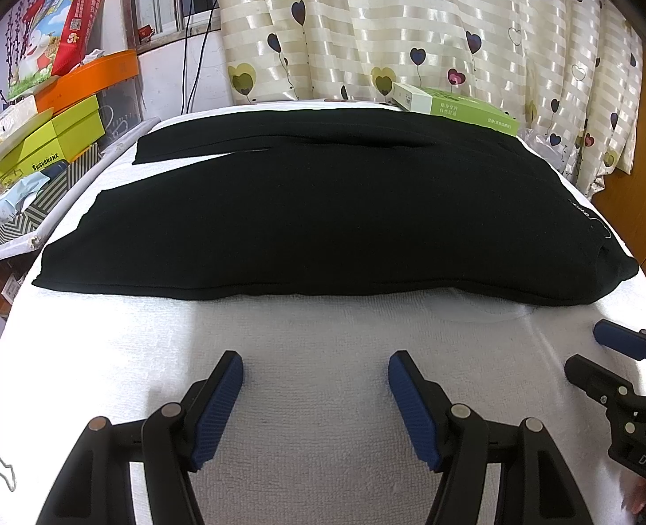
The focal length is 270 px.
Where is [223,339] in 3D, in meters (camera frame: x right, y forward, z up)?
(-0.048, 0.123, -0.037)

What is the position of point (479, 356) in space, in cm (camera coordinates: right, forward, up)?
(8.1, 11.8, -4.6)

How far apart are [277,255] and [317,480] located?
0.374 ft

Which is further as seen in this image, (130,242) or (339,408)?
(130,242)

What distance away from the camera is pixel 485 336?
0.414 ft

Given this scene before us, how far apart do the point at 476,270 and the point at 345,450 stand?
0.12 meters

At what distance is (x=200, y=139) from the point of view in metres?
0.27

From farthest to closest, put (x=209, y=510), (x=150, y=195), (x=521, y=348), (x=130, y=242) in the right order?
1. (x=150, y=195)
2. (x=130, y=242)
3. (x=521, y=348)
4. (x=209, y=510)

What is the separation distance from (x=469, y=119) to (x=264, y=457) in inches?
21.37

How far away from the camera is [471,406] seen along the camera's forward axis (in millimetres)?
100

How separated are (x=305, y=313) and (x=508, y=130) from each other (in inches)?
21.18

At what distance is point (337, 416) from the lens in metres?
0.10

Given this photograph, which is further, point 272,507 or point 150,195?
point 150,195

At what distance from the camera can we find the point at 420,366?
0.12 metres

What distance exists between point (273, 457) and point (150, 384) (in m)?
0.07

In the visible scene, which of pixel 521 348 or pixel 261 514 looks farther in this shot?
pixel 521 348

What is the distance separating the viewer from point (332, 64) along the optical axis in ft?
1.46

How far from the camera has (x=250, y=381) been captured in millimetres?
109

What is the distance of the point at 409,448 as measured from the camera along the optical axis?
0.09 metres

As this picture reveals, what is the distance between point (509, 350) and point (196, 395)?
152mm

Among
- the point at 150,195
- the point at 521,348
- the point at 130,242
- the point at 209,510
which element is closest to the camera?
the point at 209,510

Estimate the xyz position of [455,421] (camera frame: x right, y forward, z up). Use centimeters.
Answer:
(4.0, 6.4, -4.6)

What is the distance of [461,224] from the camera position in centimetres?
16.9
